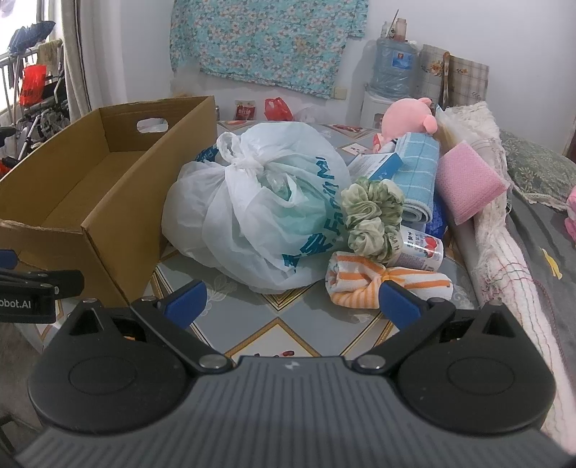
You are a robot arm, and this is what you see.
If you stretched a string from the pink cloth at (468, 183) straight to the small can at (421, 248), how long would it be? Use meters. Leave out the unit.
0.132
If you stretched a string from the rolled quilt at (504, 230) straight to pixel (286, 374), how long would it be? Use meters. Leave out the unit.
0.355
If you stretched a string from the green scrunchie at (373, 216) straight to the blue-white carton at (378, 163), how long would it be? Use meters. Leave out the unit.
0.126
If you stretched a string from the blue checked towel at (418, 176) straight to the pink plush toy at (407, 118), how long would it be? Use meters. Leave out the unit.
0.119
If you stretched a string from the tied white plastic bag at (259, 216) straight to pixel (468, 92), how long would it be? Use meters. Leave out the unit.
1.826
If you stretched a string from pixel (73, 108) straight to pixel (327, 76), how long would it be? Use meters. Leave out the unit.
1.721
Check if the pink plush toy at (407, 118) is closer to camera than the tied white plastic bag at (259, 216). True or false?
false
